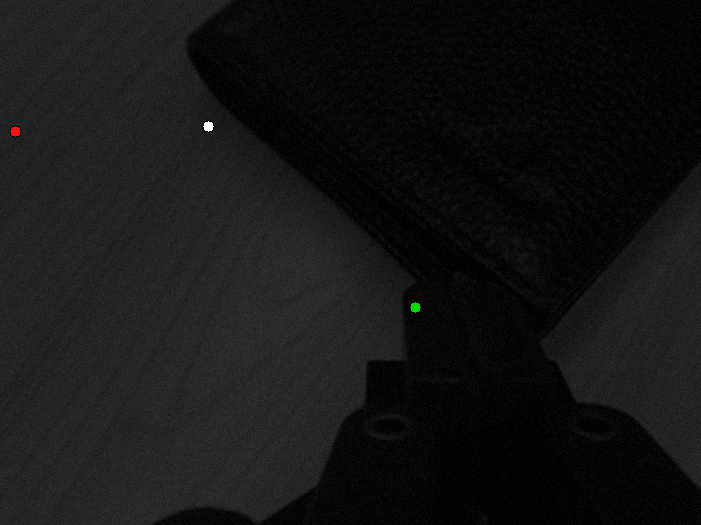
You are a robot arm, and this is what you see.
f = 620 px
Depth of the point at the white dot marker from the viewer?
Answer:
The depth is 14.0 cm.
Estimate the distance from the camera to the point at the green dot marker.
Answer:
I'd say 8.9 cm.
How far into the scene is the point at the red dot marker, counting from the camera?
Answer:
Around 13.9 cm.
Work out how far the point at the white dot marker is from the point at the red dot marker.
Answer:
roughly 4.2 cm
